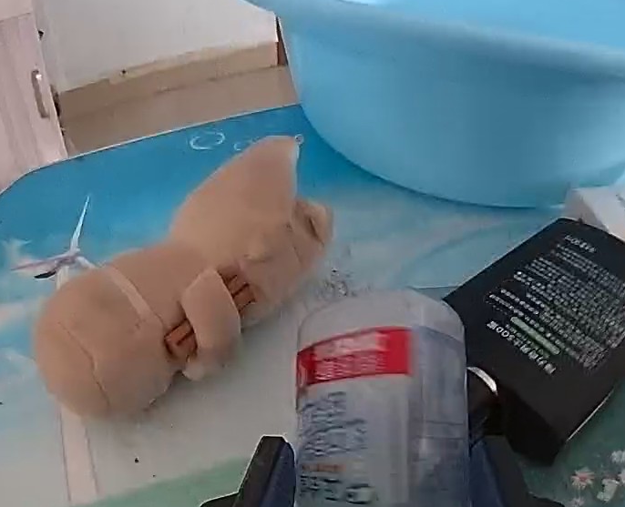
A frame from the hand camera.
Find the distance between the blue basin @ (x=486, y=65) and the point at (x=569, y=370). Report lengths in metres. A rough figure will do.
It's about 0.10m.
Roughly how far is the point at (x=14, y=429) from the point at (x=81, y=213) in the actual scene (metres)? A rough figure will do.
Close to 0.12m.
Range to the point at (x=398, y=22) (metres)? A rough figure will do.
The depth is 0.16m.
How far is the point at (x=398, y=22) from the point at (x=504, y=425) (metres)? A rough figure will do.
I get 0.13m.
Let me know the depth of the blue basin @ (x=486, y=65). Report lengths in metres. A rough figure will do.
0.17m or so.
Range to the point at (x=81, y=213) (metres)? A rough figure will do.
Depth: 0.26m.
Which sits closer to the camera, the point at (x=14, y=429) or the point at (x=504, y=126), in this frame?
The point at (x=14, y=429), it seems.
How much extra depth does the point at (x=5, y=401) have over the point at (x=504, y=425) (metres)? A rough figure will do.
About 0.03m further away.
